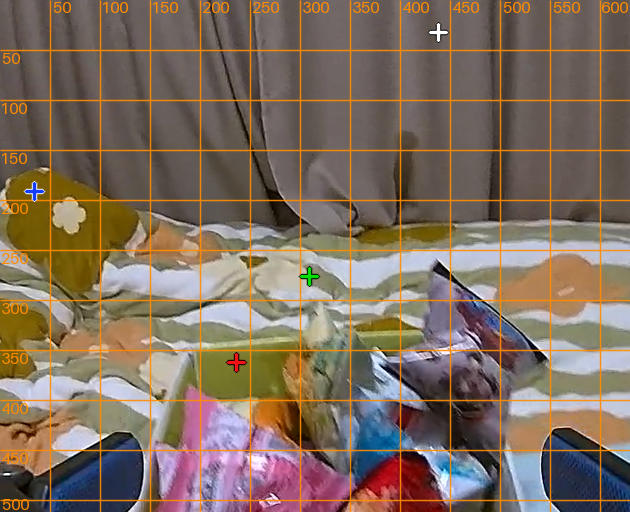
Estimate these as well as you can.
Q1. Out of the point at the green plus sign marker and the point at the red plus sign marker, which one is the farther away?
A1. the point at the green plus sign marker

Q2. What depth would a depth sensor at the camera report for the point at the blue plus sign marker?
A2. 1.21 metres

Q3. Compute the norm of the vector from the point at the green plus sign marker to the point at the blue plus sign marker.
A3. 0.61 metres

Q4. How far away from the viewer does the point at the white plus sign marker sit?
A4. 1.38 metres

